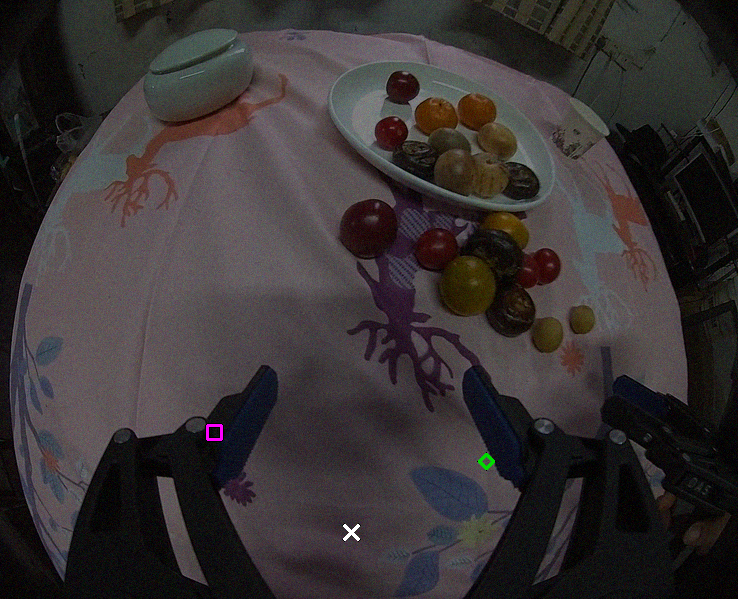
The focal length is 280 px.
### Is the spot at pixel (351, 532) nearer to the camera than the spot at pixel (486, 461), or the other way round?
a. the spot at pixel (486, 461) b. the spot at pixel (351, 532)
b. the spot at pixel (351, 532)

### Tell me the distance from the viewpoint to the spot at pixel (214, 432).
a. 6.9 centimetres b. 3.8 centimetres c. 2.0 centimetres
a. 6.9 centimetres

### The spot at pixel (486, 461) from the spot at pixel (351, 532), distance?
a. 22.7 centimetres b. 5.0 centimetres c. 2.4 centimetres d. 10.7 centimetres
d. 10.7 centimetres

